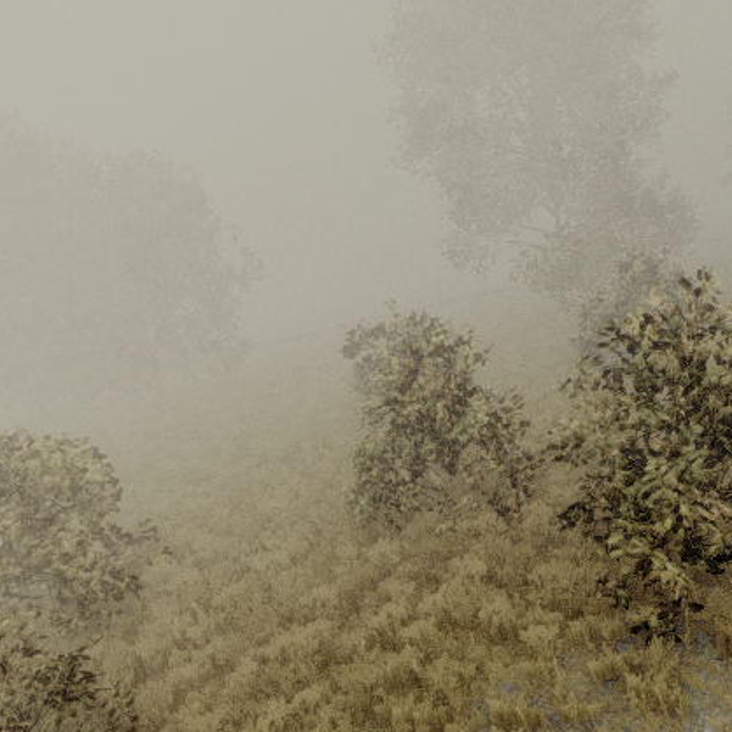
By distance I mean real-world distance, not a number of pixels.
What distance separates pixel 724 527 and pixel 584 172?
20105mm

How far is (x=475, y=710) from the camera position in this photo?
5479 millimetres

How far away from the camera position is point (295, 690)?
6.05 meters

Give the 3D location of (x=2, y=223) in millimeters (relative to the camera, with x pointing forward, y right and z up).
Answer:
(28349, -16114, 6076)

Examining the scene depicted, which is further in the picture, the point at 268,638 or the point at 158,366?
the point at 158,366

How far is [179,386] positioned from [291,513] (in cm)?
2354

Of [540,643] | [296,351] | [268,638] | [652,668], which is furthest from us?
[296,351]

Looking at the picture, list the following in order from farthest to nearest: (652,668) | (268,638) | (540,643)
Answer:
(268,638)
(540,643)
(652,668)

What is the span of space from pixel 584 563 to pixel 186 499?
9.66 metres

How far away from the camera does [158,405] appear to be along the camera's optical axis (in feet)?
96.4

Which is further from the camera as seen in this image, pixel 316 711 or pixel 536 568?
pixel 536 568

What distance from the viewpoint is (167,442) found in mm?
21280

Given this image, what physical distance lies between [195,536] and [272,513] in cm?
169

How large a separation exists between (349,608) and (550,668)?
336 centimetres

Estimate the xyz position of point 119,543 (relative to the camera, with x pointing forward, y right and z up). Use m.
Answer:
(12.15, -5.18, -3.86)

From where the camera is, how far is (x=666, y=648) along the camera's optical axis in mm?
5541

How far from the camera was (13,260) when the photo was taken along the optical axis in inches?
1191

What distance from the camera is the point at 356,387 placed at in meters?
14.4

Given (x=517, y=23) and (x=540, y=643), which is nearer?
(x=540, y=643)

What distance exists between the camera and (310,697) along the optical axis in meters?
6.02

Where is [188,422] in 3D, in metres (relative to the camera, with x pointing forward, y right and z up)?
(23.91, -7.20, -2.53)

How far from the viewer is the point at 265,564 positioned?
968 centimetres
